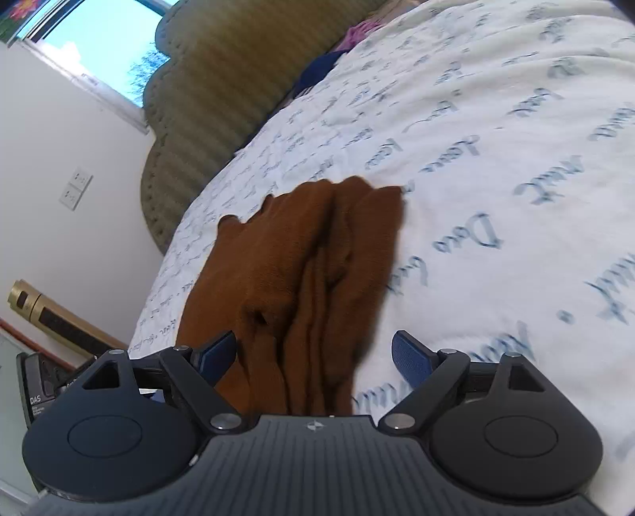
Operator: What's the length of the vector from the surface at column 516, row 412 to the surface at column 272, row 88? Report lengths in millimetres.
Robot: Approx. 1444mm
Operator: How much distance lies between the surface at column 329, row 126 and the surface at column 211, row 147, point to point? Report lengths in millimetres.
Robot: Approx. 922mm
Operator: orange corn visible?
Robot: No
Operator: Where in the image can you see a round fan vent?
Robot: I can't find the round fan vent in this picture.
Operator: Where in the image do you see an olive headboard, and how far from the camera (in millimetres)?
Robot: column 206, row 91, 1052mm
